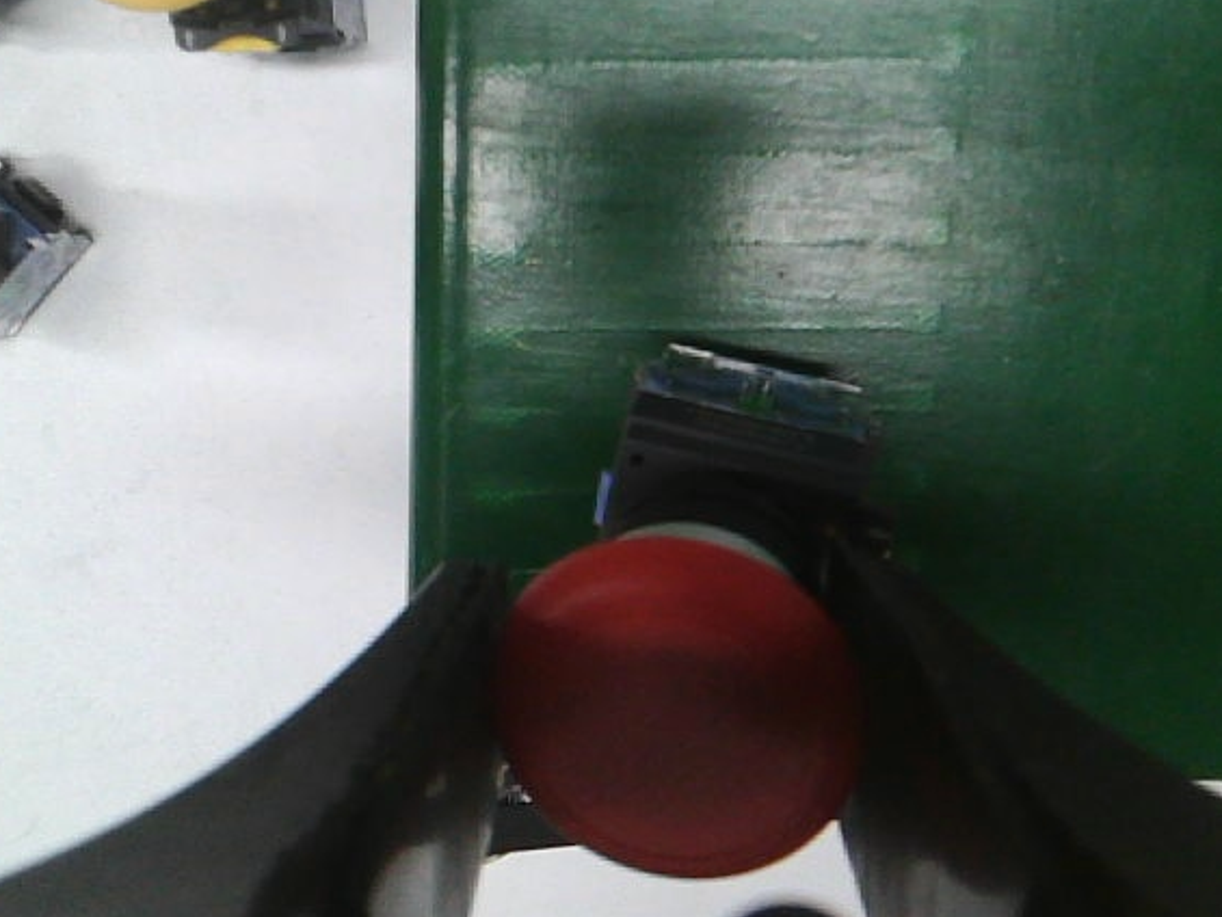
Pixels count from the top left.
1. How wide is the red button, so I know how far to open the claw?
roughly 37 millimetres
